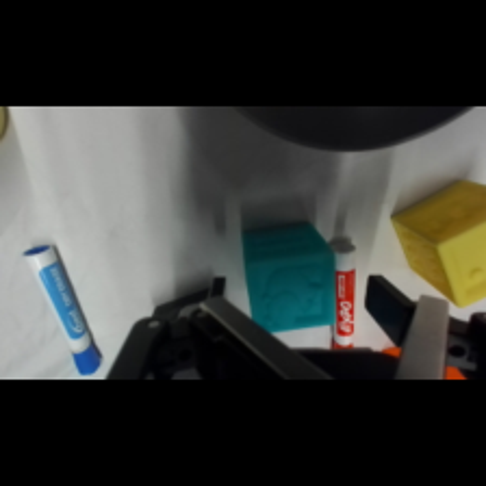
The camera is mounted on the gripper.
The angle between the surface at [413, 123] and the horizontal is 68 deg.
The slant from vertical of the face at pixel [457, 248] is 88 deg.
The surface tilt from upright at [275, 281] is 89 deg.
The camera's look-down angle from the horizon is 67 deg.
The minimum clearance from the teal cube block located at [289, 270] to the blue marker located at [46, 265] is 14.3 cm.
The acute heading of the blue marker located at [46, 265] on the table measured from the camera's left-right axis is 84 deg.
